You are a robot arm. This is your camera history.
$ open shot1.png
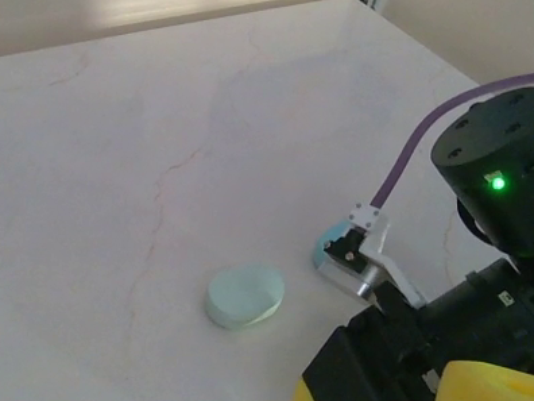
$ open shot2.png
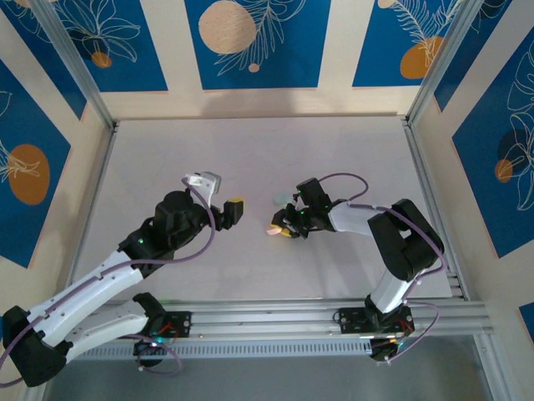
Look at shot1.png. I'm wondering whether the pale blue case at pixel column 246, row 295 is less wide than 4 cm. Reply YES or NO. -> NO
